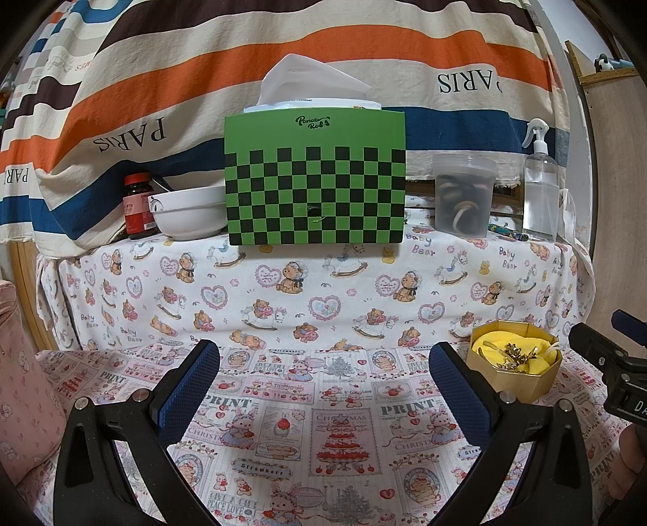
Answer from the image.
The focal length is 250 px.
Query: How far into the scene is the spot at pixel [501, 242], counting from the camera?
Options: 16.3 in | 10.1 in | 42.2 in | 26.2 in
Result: 10.1 in
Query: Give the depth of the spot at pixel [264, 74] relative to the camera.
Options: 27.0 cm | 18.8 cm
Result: 27.0 cm
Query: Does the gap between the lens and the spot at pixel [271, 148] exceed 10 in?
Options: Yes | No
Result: No
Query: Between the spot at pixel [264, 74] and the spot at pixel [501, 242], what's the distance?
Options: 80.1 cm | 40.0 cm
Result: 40.0 cm
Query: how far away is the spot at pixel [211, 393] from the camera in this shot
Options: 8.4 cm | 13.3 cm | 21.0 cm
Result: 21.0 cm
